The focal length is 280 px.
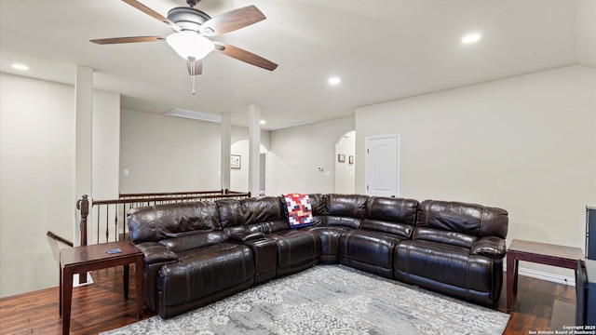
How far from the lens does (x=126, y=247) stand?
2654 millimetres

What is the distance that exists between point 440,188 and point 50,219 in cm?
636

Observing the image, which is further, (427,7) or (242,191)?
(242,191)

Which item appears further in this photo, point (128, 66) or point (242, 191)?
point (242, 191)

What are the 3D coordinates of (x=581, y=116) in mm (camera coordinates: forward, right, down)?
(3400, 3494, -625)

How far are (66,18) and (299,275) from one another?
3.63 meters

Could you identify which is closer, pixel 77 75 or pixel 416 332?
pixel 416 332

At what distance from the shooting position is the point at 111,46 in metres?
3.03

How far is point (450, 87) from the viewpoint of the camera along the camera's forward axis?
14.6ft

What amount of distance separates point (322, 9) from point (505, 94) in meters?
3.24

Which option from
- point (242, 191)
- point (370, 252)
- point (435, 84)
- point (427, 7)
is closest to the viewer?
point (427, 7)

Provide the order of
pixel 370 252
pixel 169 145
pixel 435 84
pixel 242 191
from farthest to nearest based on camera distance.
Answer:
pixel 242 191, pixel 169 145, pixel 435 84, pixel 370 252

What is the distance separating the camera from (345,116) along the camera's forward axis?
690cm

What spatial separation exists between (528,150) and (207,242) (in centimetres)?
441

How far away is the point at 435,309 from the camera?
8.93 feet

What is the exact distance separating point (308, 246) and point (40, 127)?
455 cm

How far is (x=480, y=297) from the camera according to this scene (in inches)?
109

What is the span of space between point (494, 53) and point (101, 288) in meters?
5.20

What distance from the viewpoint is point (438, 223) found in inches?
141

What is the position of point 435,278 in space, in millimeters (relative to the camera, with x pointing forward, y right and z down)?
(3059, 1522, 1233)

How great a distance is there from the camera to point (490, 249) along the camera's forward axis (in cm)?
282

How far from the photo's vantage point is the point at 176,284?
2.45 metres

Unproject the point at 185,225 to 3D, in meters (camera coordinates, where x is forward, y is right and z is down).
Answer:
(3.24, -1.32, 0.68)
